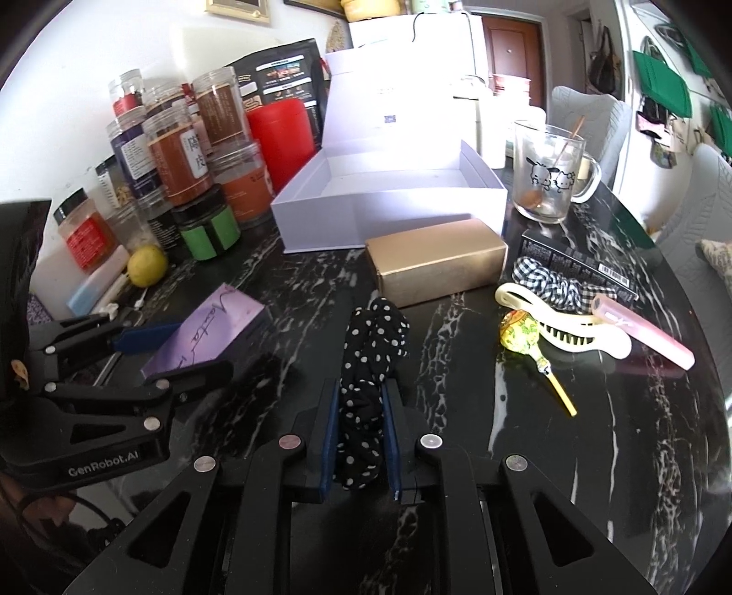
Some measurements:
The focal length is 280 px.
<question>Check: the surface at 269,90 nearer than 80 centimetres to camera?</question>
<answer>yes</answer>
<question>Camera distance of the surface at 178,207?</question>
<answer>26.4 centimetres</answer>
<question>Nearer to camera: the surface at 208,138, or the surface at 150,361?</question>
<answer>the surface at 150,361</answer>
<question>Please report the distance between the lens and the surface at 133,430.</question>
<answer>7.3 centimetres</answer>
<question>How far is the surface at 396,222 from where the picture was taken?</question>
<answer>24.6 centimetres</answer>
<question>Estimate the distance between the camera and the surface at 564,164.</question>
<answer>19.9 centimetres</answer>
<question>Estimate, in the real 3D scene, the distance from the surface at 564,164 to the surface at 269,90.</question>
<answer>46.1 centimetres</answer>
<question>How far from the surface at 208,138 is the surface at 178,207?</question>
<answer>11.5 centimetres</answer>
